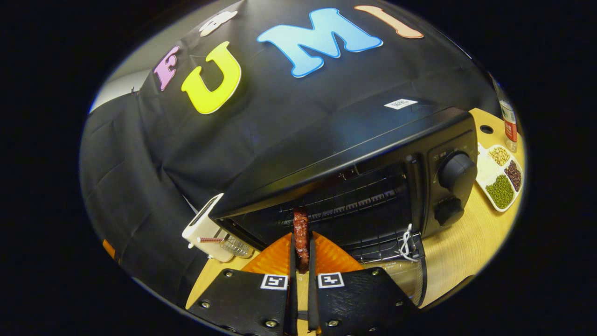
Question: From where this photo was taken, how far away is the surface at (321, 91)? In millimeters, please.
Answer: 361 mm

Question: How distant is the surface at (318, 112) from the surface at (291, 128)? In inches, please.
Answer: 3.8 in

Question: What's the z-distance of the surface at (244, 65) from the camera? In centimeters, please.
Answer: 33.3 cm

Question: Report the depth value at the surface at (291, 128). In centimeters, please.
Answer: 43.1 cm

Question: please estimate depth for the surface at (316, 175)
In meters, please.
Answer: 0.103 m

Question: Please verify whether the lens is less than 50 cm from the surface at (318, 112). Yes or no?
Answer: yes

